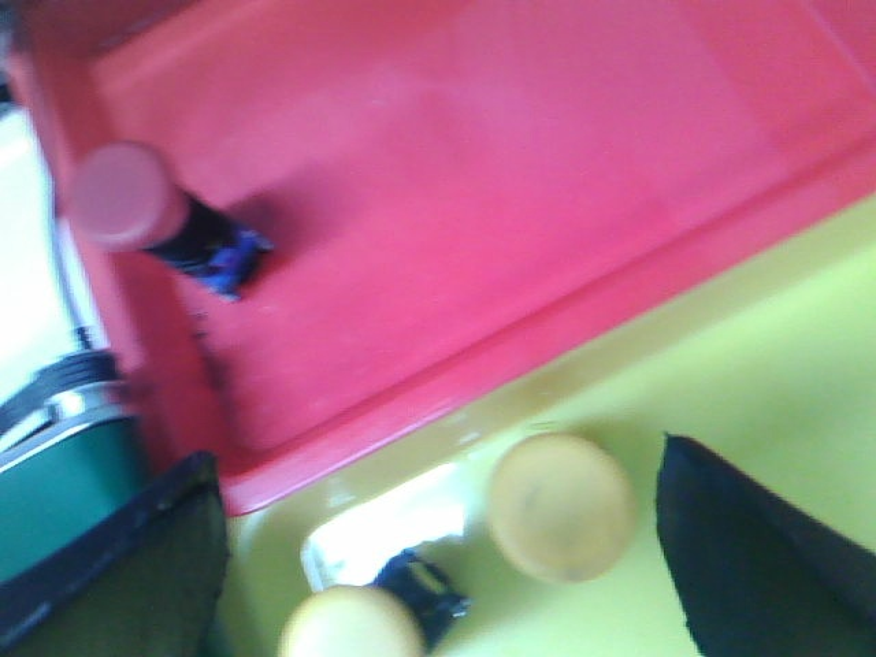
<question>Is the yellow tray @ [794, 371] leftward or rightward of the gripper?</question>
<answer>right</answer>
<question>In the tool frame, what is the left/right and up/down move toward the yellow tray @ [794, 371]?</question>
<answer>right by 13 centimeters, then down by 3 centimeters</answer>
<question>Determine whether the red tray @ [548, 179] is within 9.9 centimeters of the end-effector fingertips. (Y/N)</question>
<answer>N</answer>
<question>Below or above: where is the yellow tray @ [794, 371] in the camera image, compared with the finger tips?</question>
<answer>above</answer>
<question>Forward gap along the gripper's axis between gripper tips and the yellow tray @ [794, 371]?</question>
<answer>12 centimeters</answer>
